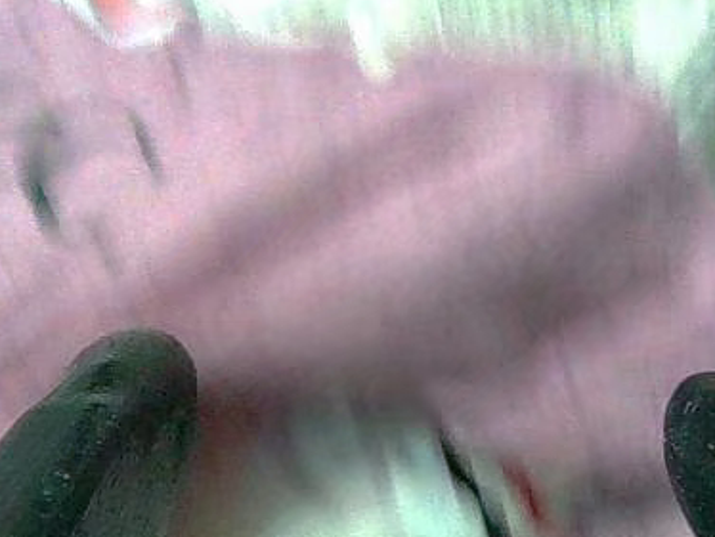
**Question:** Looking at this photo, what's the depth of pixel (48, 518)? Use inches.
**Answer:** 2.5 in

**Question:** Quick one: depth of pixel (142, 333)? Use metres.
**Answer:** 0.101 m

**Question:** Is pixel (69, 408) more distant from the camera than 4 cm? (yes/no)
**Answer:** yes

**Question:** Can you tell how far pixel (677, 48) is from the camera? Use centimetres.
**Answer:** 27.0 cm

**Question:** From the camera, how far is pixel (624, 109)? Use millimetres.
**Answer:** 168 mm

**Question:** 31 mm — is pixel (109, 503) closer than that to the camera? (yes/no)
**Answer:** no

